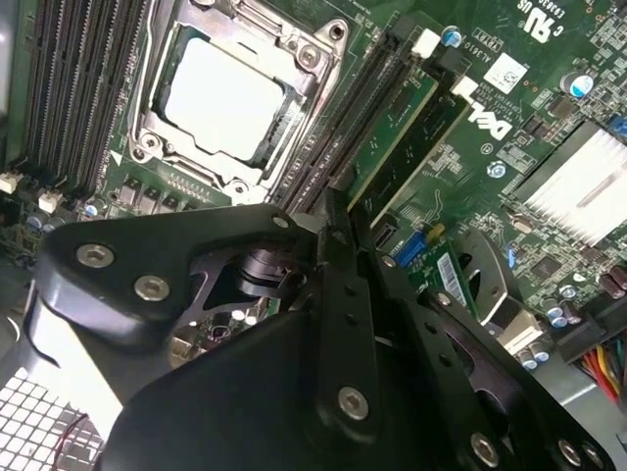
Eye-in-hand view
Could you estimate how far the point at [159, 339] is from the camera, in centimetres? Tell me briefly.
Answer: The point at [159, 339] sits 7.2 centimetres from the camera.
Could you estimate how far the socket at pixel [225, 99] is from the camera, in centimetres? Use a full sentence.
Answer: The range from the camera to the socket at pixel [225, 99] is 16.4 centimetres.
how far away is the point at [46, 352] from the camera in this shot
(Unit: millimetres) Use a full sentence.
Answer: Along the camera's viewing axis, the point at [46, 352] is 77 millimetres out.
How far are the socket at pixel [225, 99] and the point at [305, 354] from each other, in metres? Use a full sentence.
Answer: In the real scene, the socket at pixel [225, 99] and the point at [305, 354] are separated by 0.124 metres, point to point.
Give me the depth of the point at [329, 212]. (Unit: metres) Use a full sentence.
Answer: In camera coordinates, the point at [329, 212] has a depth of 0.146 metres.
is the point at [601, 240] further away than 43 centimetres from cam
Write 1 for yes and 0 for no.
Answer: 0
